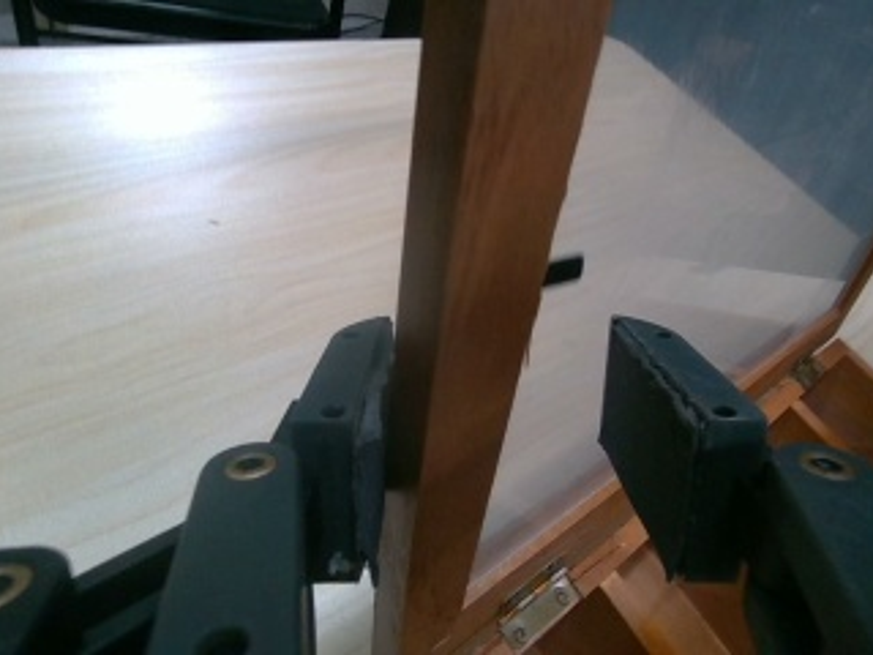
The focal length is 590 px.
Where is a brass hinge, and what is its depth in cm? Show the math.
Pixel: (549, 593)
Endpoints: (520, 590), (555, 624)
Size in pixels = √((555 - 520)² + (624 - 590)²) = 49 px
Physical size ≈ 1.2 cm
Distance = focal length · physical size / size in pixels = 590 · 1.2 / 49 = 14.4 cm
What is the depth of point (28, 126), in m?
0.25
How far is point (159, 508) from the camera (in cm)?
18.0
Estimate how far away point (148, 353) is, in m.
0.21
